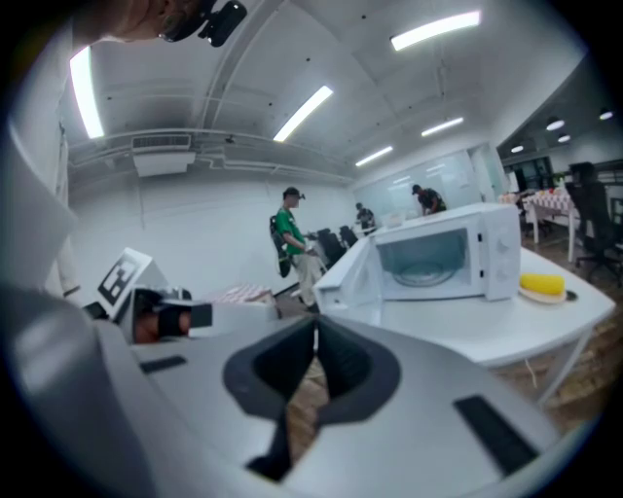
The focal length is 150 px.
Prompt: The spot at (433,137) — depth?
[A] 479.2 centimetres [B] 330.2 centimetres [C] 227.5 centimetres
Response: B

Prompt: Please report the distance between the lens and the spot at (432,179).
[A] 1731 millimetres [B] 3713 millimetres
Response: B

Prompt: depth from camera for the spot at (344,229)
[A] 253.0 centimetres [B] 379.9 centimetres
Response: B

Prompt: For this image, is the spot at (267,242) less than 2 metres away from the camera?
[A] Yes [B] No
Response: B

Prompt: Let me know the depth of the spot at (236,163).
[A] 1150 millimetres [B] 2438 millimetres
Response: B

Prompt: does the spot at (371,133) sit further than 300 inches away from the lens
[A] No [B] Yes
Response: A

